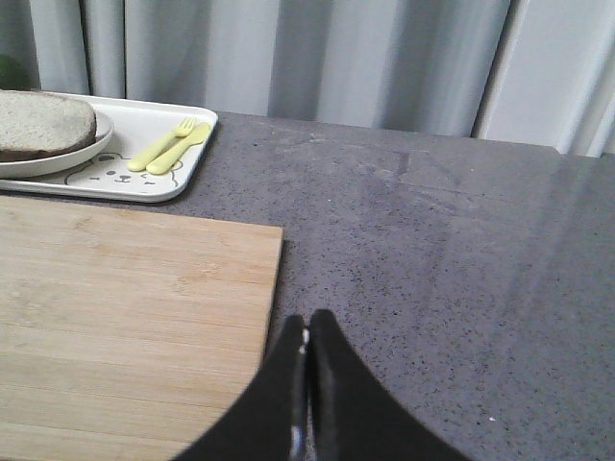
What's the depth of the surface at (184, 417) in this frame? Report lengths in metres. 0.265 metres
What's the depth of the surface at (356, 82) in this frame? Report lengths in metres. 0.722 metres
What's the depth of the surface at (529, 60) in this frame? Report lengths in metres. 0.672 metres
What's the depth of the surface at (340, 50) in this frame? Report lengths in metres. 0.699 metres
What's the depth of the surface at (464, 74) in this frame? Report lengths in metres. 0.706 metres
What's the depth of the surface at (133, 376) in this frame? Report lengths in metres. 0.285 metres
